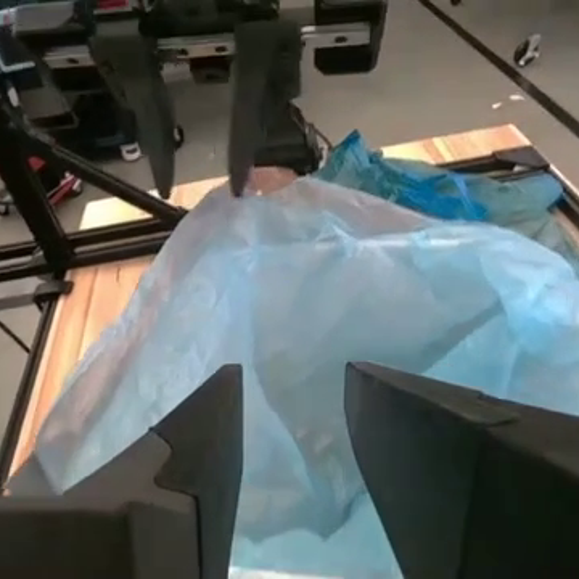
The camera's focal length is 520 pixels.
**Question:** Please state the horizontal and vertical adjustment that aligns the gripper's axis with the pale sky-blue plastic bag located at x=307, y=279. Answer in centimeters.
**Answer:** right 2.5, down 3.9

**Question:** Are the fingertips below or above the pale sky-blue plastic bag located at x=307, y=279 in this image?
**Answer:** below

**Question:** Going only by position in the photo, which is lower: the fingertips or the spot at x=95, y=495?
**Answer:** the spot at x=95, y=495

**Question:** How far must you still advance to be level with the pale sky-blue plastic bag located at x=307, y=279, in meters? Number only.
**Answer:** 0.179

